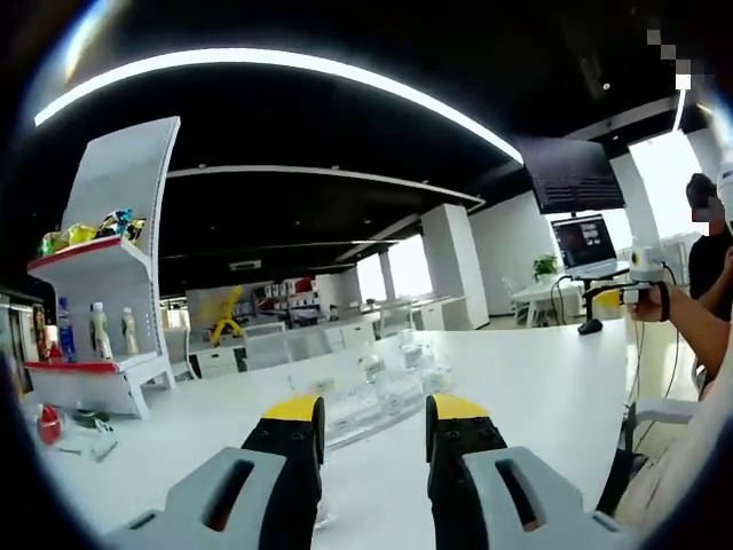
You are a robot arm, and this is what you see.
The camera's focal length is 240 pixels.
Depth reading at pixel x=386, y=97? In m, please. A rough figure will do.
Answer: 2.0 meters
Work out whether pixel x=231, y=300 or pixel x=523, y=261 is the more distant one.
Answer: pixel x=523, y=261
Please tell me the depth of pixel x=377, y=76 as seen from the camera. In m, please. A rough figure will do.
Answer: 1.3 meters
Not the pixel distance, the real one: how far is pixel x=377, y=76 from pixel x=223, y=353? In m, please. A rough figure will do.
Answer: 2.8 meters
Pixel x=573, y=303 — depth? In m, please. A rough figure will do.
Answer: 3.0 meters
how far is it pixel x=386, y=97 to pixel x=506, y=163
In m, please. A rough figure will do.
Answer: 2.6 meters
